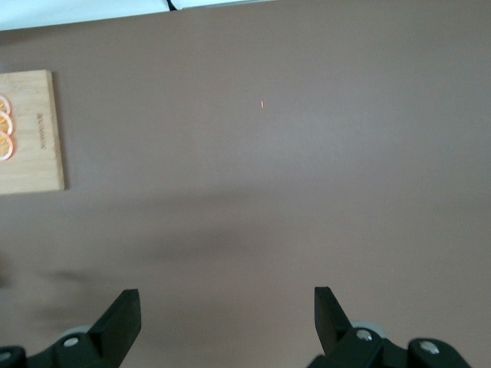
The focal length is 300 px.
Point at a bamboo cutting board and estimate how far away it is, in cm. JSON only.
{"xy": [33, 169], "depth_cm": 59.6}
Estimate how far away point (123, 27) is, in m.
0.574
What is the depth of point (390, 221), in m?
0.578
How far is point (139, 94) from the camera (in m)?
0.584
